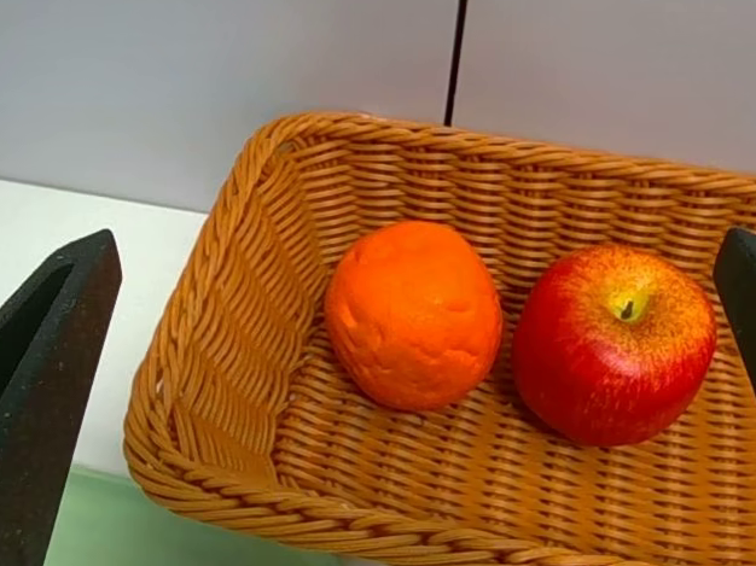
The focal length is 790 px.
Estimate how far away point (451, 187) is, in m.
0.36
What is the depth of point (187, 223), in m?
0.44
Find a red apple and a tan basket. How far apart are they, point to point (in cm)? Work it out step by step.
Red apple: pixel (616, 327), depth ≈ 29.4 cm
Tan basket: pixel (649, 529), depth ≈ 31.7 cm
Offset across the image ≈ 8.6 cm
Depth offset = 31.7 − 29.4 = 2.3 cm
Distance = √(offset across the image² + depth offset²) = √(8.6² + 2.3²) = 8.9 cm
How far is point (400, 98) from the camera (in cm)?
35.2
